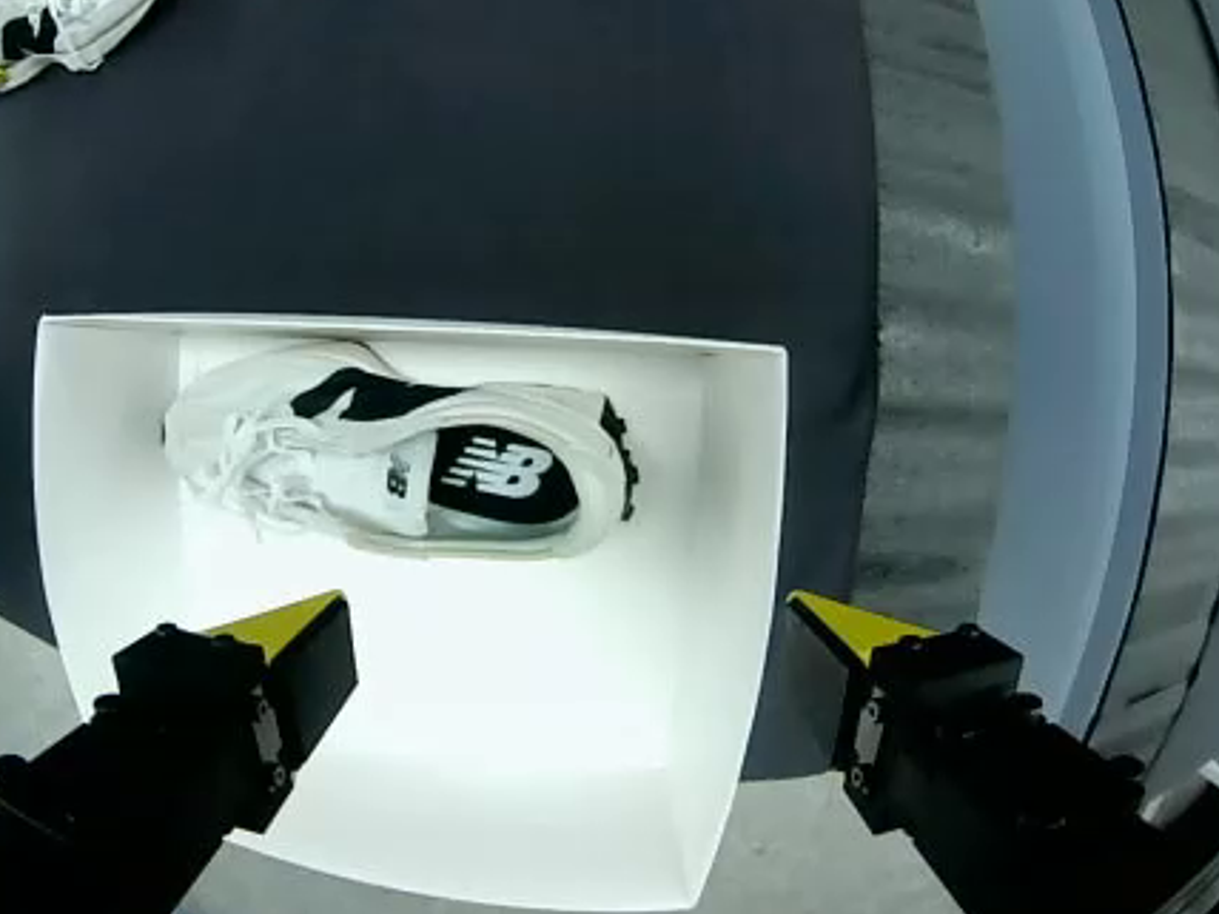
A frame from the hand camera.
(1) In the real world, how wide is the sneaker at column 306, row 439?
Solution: About 0.089 metres.
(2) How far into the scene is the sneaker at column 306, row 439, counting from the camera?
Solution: About 0.291 metres.
